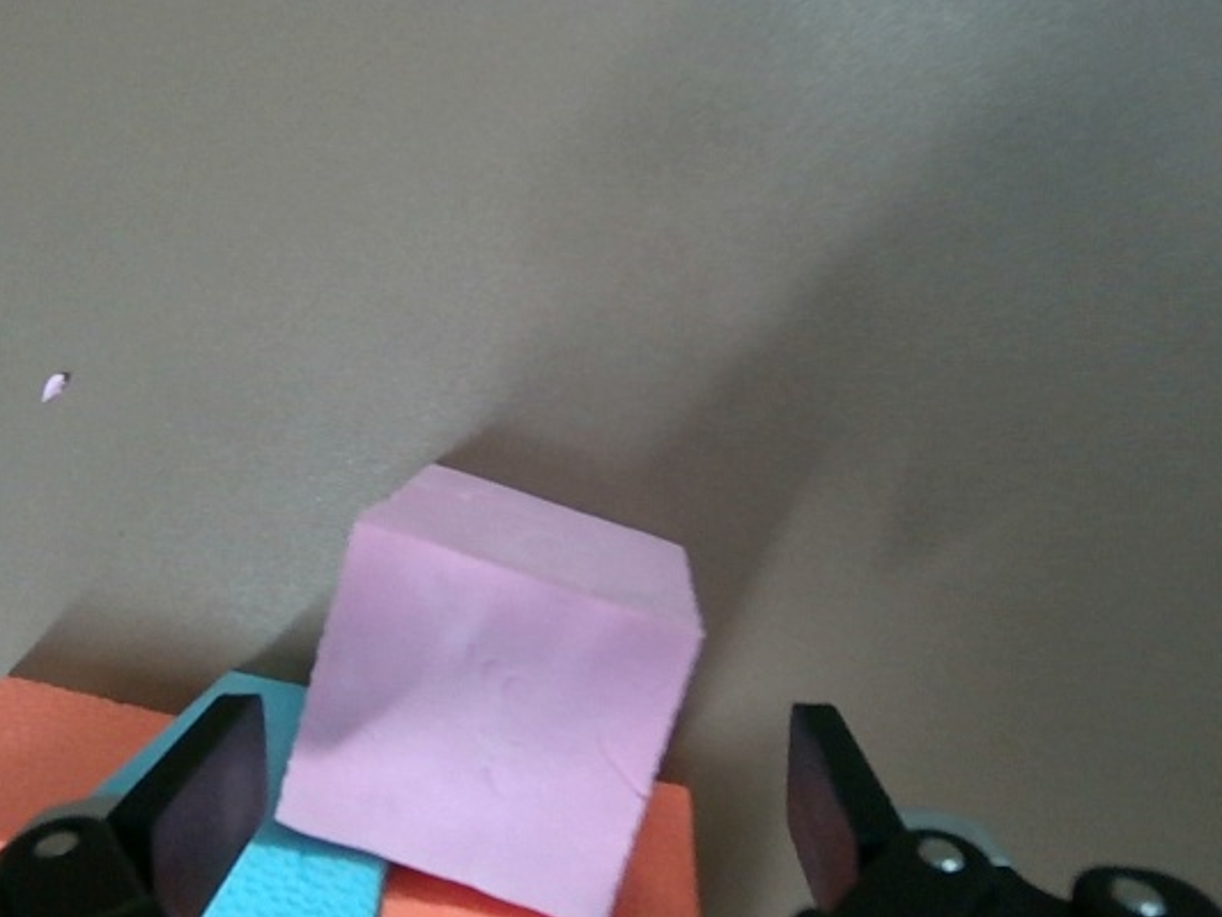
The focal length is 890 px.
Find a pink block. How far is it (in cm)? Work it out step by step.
Position in the image: (497, 711)
Opposite edges: (321, 632), (665, 749)
Size in the image = sqrt((665 - 321)**2 + (749 - 632)**2) = 363 px
Actual size ~ 6.4 cm
Distance = focal length * actual size / size in the image = 890 * 6.4 / 363 = 15.7 cm
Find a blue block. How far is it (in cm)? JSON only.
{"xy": [290, 862], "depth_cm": 16.3}
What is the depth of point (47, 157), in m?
0.21
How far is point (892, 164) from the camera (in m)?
0.20
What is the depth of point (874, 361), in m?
0.20
